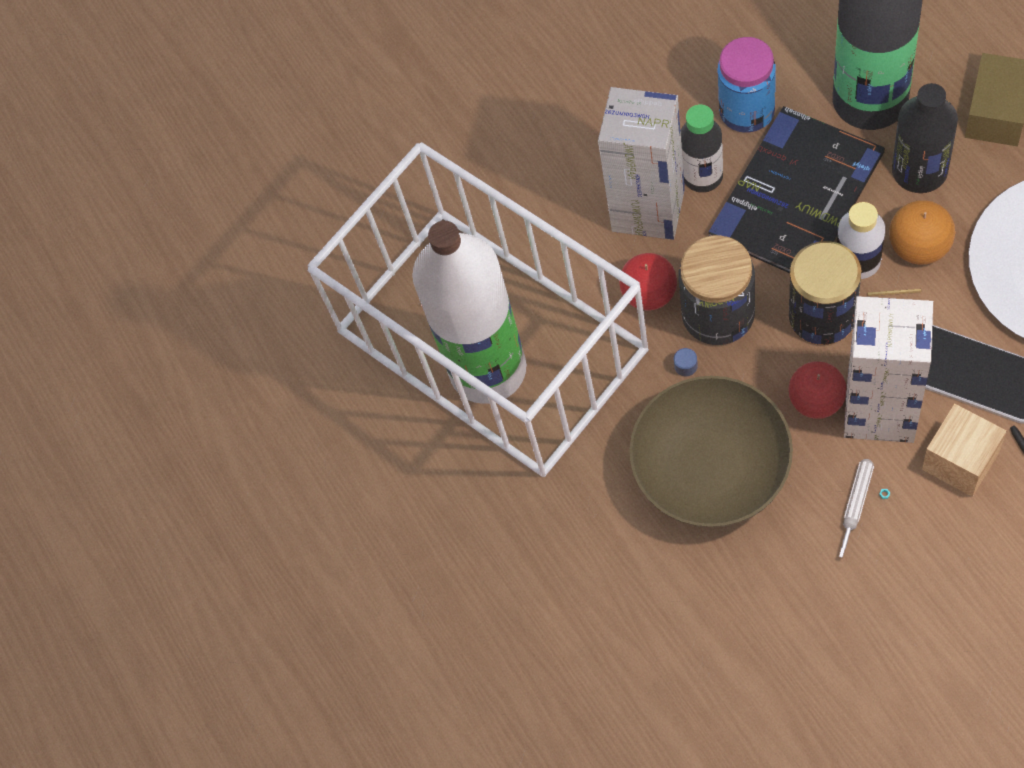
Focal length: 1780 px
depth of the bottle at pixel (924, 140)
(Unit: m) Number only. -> 1.93
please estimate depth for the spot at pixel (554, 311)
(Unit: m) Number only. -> 2.02
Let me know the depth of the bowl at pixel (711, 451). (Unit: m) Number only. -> 1.93
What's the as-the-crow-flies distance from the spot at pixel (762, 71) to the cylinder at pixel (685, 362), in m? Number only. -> 0.34
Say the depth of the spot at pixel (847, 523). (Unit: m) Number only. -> 1.86
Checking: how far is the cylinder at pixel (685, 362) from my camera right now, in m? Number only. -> 1.95
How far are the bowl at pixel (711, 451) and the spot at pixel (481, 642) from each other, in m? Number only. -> 0.32
